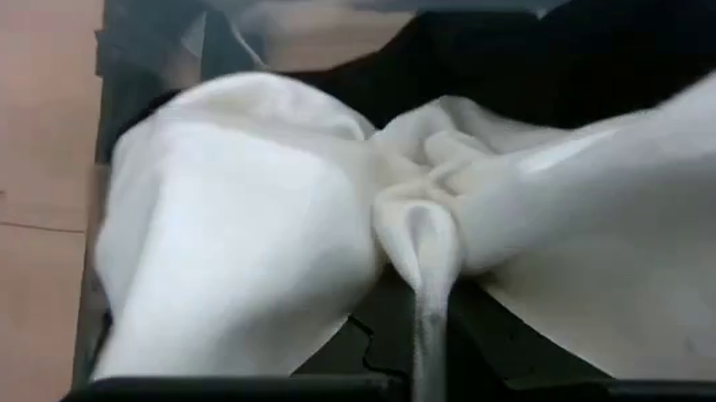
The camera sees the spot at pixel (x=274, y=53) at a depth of 22 cm.
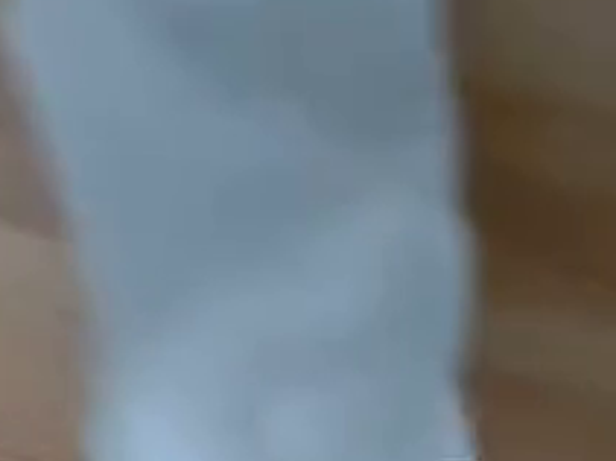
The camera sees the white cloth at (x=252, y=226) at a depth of 19 cm.
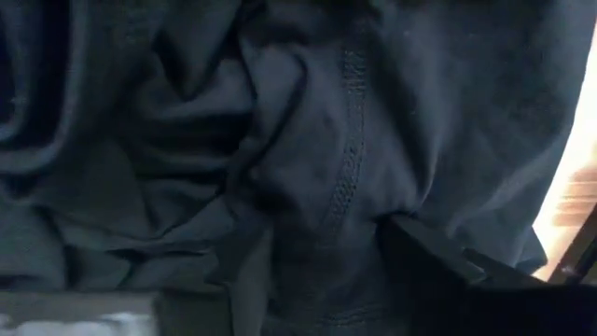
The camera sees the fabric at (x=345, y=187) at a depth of 9 cm.
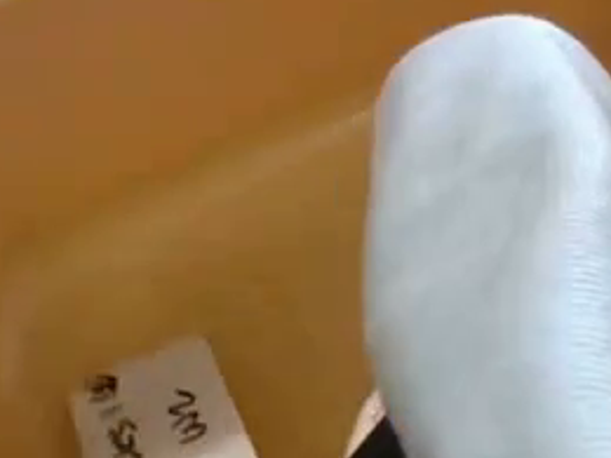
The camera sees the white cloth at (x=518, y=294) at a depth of 7 cm.
